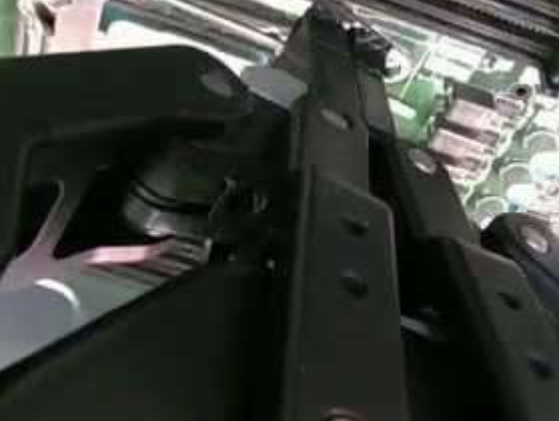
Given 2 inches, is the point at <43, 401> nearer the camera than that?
Nope.
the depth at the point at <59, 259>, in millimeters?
99
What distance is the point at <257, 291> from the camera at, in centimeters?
8.6
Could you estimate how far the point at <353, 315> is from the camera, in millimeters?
78
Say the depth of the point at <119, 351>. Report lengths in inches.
2.8
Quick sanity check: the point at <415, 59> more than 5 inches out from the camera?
Yep.
